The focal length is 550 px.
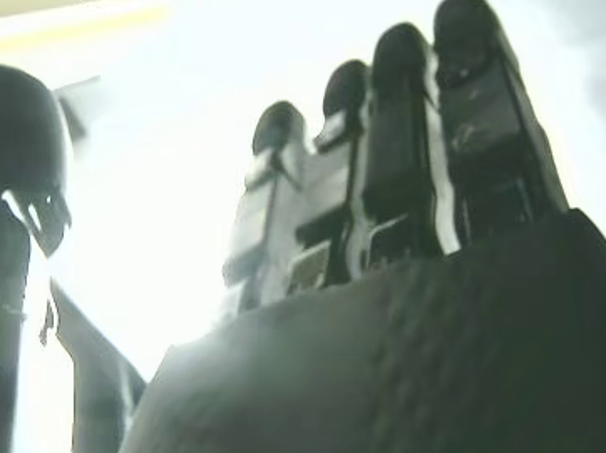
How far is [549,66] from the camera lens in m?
0.438

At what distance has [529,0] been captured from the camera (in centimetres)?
42.4

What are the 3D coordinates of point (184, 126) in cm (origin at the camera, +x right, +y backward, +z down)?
(-12.4, -57.1, -10.6)

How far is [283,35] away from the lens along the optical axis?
1.635 feet

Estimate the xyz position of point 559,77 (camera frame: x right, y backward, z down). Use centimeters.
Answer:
(19.9, -43.8, -11.6)

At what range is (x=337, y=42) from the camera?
48.4 cm

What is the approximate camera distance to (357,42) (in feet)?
1.568

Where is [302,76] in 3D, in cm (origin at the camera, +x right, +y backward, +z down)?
(-0.1, -50.7, -13.9)

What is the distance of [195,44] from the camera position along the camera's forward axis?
532 millimetres

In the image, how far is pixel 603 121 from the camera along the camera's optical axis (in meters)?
0.442

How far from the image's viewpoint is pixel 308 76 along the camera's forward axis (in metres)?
0.505

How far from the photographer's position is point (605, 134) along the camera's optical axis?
44.5 cm
